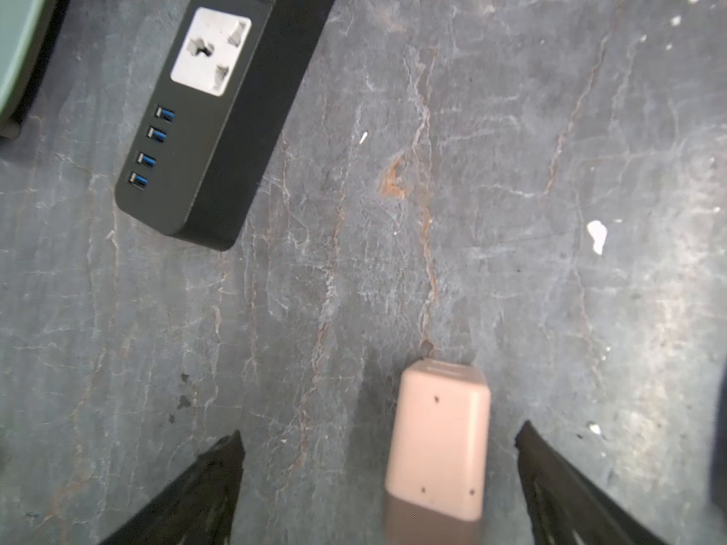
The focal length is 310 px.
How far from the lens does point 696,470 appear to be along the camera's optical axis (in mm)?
92

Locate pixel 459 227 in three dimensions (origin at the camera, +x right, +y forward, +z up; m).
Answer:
(0.040, 0.125, 0.018)

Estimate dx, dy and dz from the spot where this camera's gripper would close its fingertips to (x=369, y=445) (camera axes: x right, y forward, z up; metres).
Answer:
(-0.002, 0.034, -0.017)

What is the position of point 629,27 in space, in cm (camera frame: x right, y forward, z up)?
(10.2, 11.2, 8.8)

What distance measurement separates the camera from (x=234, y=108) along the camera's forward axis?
0.443ft

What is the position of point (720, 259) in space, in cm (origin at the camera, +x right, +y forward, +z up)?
(11.9, 9.6, 0.4)

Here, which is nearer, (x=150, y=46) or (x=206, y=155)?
(x=206, y=155)

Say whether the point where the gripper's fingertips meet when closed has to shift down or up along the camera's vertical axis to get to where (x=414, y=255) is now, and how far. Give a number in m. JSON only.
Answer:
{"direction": "up", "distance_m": 0.058}

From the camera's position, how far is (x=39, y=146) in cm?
22.7

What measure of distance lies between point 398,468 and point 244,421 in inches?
3.70

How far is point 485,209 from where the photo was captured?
0.123m

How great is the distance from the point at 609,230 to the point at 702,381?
5.4 cm

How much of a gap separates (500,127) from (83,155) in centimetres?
25.5

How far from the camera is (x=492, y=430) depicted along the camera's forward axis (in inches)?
4.47

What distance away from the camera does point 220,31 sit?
0.139 metres

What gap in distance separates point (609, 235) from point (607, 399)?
0.181 feet

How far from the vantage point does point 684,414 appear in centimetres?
9.5

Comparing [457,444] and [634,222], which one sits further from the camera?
[634,222]

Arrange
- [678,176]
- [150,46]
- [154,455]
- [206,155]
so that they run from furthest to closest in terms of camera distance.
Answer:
[150,46] → [154,455] → [206,155] → [678,176]

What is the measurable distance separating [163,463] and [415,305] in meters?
0.152

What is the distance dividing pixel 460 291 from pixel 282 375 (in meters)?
0.089

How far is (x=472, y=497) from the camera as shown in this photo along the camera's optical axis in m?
0.079

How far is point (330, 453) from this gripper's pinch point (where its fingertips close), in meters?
0.049

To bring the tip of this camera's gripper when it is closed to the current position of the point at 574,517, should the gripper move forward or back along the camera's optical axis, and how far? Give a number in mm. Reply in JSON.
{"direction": "back", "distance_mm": 30}

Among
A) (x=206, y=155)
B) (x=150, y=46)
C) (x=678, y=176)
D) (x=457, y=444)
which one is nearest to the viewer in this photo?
(x=457, y=444)

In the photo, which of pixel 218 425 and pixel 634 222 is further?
pixel 218 425

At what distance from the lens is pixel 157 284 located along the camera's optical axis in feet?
0.580
